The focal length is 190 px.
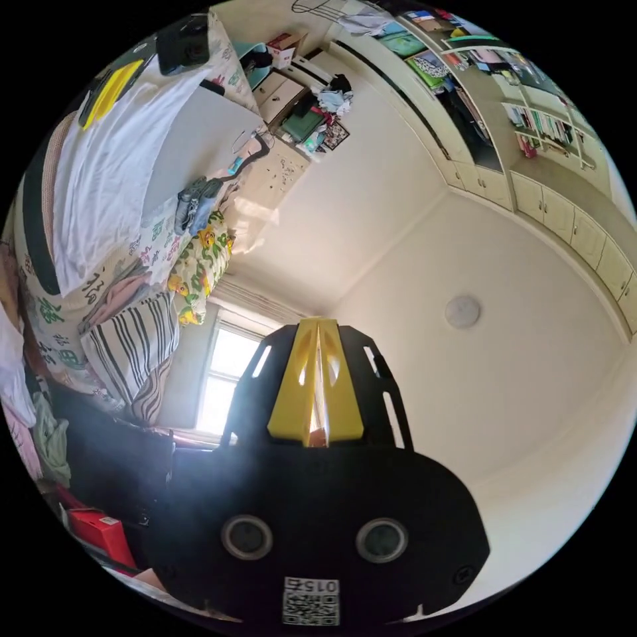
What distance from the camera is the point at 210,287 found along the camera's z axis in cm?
199.3

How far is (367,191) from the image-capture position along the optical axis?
2.507 metres

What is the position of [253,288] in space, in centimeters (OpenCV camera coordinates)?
(-108.5, -57.7, 311.0)

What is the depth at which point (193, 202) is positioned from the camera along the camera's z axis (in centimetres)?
79.4

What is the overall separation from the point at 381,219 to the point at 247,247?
2379 mm

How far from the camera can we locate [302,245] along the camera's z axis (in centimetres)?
311.9

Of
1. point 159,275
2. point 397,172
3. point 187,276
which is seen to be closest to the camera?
point 159,275

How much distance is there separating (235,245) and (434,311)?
322.8 cm

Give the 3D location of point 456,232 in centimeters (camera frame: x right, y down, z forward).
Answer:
(223.2, -142.4, 228.4)

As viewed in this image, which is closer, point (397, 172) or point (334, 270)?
point (397, 172)

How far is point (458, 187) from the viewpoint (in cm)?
214.8

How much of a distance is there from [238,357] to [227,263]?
1.388m

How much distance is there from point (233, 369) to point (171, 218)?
2221mm

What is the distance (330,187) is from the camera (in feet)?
7.958

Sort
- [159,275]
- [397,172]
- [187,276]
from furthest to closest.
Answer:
1. [397,172]
2. [187,276]
3. [159,275]

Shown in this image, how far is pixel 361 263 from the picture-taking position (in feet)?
11.680

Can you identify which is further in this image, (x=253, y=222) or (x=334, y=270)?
(x=334, y=270)

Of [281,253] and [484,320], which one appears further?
[281,253]

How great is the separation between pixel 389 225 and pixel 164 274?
11.156ft

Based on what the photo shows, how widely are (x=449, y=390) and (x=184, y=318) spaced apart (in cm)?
315.8

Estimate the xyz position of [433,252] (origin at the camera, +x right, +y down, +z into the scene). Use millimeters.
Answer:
(1899, -1130, 2574)

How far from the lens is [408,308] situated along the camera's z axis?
2734mm

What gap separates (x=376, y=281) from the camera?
3.435 meters
